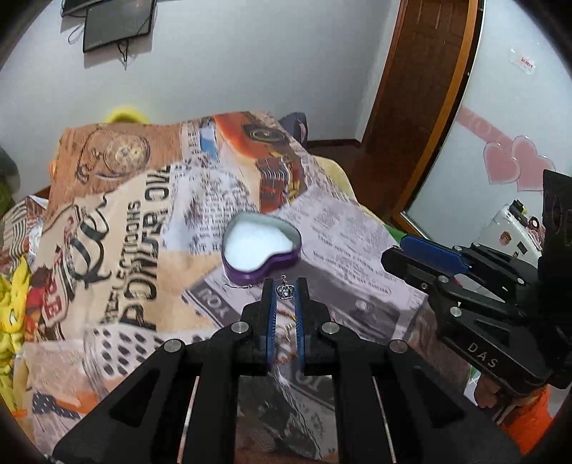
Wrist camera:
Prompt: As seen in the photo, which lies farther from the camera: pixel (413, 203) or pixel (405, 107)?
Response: I'd go with pixel (405, 107).

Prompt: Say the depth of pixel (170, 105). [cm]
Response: Looks like 101.0 centimeters.

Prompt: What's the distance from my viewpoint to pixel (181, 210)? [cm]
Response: I'd estimate 27.7 centimeters.

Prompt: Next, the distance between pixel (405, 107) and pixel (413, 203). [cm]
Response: Just about 97.3 centimeters.

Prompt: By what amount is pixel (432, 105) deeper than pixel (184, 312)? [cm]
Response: Around 103.5 centimeters deeper.

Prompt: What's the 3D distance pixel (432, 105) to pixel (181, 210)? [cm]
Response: They're about 187.6 centimeters apart.

